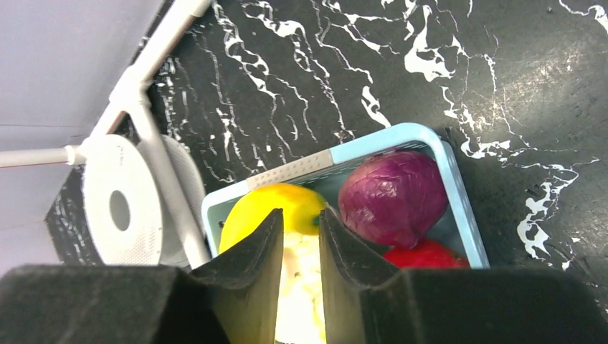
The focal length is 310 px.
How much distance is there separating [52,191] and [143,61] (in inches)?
18.66

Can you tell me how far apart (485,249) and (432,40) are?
16.3cm

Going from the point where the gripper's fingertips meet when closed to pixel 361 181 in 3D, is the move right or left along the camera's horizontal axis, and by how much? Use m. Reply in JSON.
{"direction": "right", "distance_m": 0.039}

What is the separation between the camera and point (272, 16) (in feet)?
1.035

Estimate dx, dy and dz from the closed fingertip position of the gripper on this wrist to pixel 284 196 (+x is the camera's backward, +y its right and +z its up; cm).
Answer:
(-5.1, -1.1, 0.5)

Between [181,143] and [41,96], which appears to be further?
[41,96]

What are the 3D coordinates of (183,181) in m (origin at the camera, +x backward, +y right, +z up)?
(-0.419, -0.163, -0.009)

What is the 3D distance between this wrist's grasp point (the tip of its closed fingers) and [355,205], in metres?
0.069

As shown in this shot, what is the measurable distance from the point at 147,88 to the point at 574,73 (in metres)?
0.466

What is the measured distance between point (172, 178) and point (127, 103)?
0.414 feet

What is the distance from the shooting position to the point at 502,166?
22.0cm

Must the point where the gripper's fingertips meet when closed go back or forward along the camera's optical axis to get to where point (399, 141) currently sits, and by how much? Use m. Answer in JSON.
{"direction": "forward", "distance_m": 0.026}

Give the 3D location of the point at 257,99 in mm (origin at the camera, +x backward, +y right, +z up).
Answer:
(-339, -52, 83)

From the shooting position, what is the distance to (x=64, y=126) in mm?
519

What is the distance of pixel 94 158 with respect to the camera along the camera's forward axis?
0.425 m

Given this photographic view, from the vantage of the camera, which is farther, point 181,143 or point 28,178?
point 28,178

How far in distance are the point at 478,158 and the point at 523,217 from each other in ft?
0.167

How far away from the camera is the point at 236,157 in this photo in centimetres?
36.7

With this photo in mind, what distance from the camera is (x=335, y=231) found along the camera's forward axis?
0.365ft

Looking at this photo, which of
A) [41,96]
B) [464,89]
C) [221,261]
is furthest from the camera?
[41,96]

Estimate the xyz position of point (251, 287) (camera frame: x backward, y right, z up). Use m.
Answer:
(-0.071, -0.012, -0.025)

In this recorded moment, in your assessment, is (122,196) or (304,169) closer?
(304,169)

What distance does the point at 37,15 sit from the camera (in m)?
0.358

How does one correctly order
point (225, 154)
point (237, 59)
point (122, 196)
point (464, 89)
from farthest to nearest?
point (122, 196)
point (225, 154)
point (237, 59)
point (464, 89)

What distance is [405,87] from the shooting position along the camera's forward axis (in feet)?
0.825

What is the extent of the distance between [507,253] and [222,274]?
0.229m

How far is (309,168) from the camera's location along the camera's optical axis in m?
0.209
